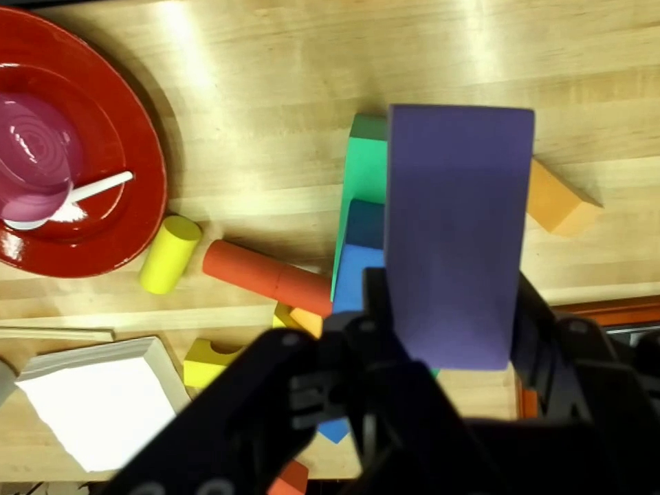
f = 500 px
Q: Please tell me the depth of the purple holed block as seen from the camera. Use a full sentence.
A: Judging by eye, the purple holed block is 5.4in from the camera.
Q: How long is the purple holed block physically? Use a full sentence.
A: Measured end to end, the purple holed block is approximately 2.9in.
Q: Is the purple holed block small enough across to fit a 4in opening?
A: Yes
